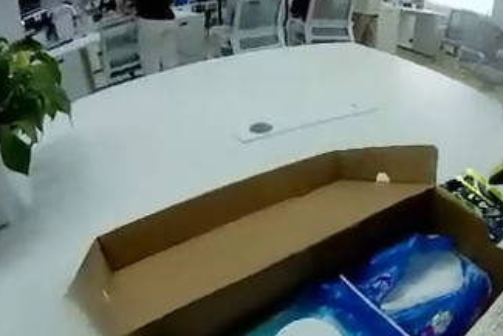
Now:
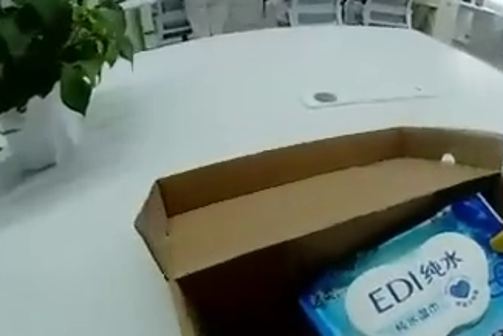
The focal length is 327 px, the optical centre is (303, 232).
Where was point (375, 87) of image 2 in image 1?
[312, 109]
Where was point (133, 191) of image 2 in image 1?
[76, 251]
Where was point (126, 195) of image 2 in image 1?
[70, 255]
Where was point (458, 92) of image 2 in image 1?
[398, 102]
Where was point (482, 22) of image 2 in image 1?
[424, 24]
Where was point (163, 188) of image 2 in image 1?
[103, 244]
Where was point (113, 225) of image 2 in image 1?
[66, 283]
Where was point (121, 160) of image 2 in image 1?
[68, 215]
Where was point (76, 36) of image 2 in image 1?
[14, 93]
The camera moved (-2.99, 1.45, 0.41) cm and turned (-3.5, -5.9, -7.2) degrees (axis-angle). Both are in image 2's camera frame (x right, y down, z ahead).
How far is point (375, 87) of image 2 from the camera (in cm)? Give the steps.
Match in image 1: (312, 109)
Lens distortion: too large to triangulate
Depth by eye ≈ 58.4 cm
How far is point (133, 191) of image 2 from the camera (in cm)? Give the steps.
Match in image 1: (76, 251)
Lens distortion: too large to triangulate
Depth by eye ≈ 35.9 cm
